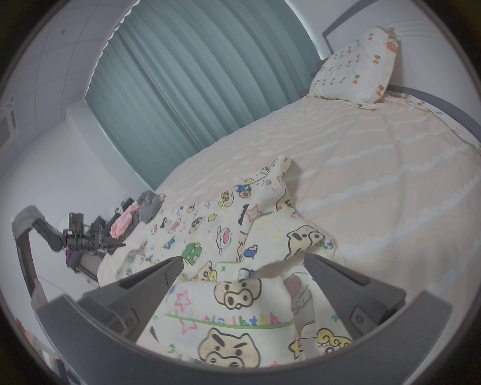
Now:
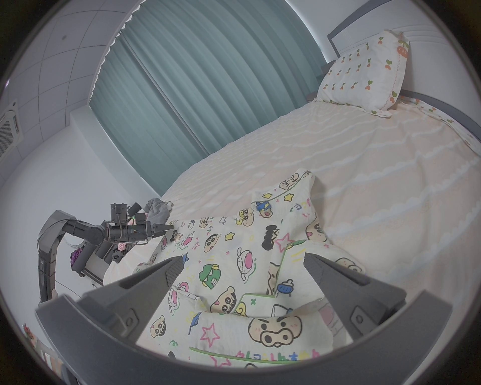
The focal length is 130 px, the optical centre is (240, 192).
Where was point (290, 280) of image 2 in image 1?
[255, 246]
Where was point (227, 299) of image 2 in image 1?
[205, 273]
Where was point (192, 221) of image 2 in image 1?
[181, 208]
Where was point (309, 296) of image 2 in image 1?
[269, 258]
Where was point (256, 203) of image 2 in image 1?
[237, 186]
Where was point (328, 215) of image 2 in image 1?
[301, 193]
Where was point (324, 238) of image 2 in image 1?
[292, 211]
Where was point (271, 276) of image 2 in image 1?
[240, 244]
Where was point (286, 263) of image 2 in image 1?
[253, 231]
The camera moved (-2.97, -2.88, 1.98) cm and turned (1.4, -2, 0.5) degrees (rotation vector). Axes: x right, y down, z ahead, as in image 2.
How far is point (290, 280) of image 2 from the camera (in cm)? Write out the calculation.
In image 1: (255, 246)
Lens distortion: too large to triangulate
Depth by eye ≈ 11.1 cm
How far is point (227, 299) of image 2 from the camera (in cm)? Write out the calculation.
In image 1: (205, 273)
Lens distortion: too large to triangulate
Depth by eye ≈ 16.1 cm
